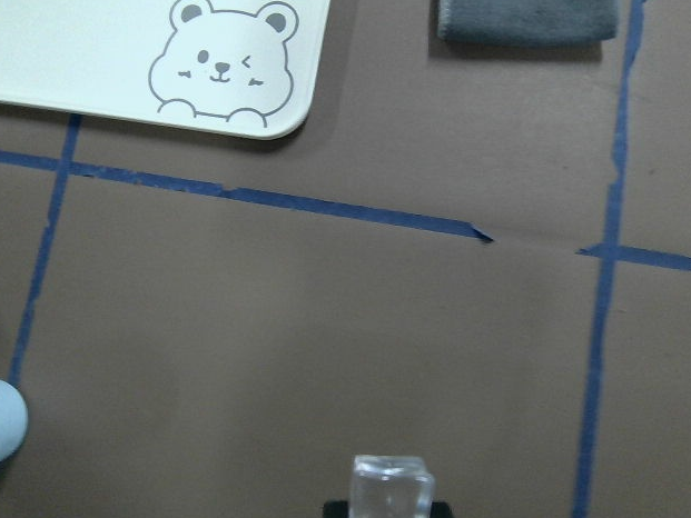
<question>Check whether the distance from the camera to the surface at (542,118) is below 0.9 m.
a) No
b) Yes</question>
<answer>b</answer>
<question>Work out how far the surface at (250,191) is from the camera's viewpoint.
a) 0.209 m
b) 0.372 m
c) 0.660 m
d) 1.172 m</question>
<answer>b</answer>
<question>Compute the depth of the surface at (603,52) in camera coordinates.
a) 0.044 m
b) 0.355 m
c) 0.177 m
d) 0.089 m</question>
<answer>b</answer>
